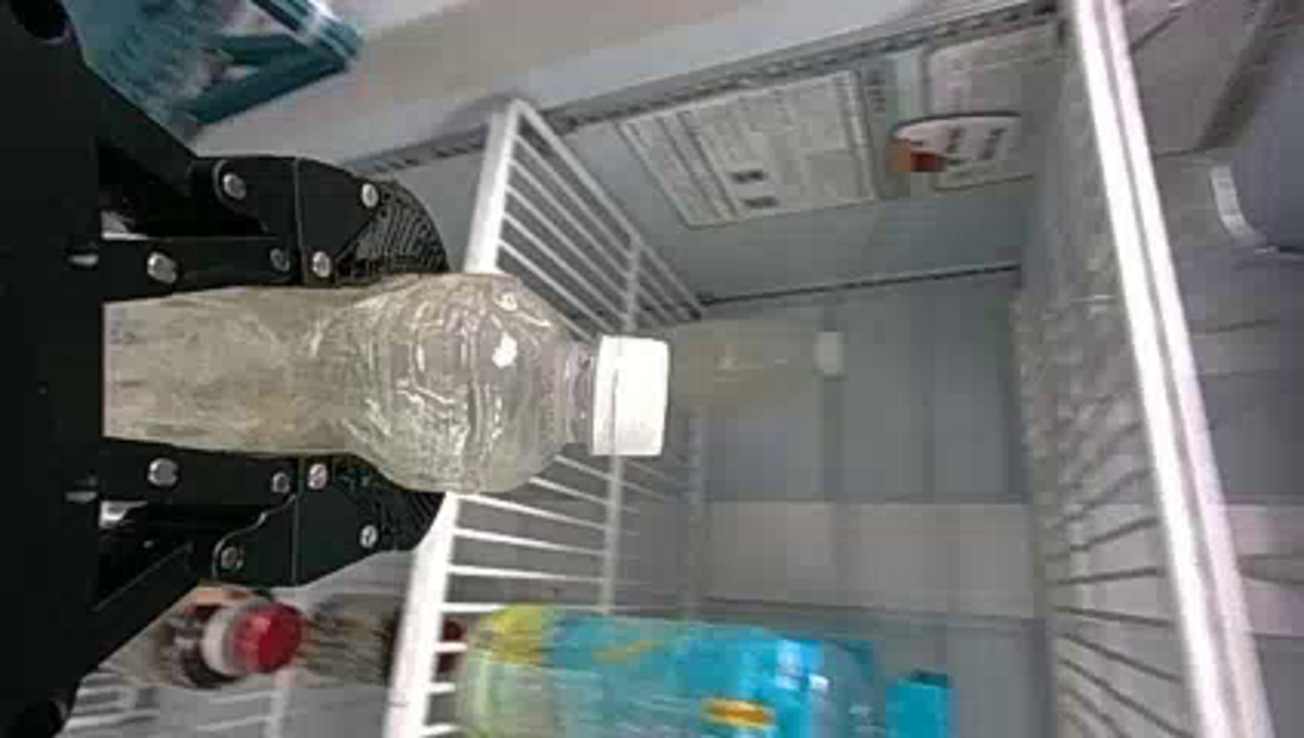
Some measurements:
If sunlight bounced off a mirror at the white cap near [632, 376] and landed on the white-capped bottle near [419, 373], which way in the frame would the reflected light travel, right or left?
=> Left
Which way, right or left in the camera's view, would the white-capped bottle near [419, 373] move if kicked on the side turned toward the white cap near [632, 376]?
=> Left
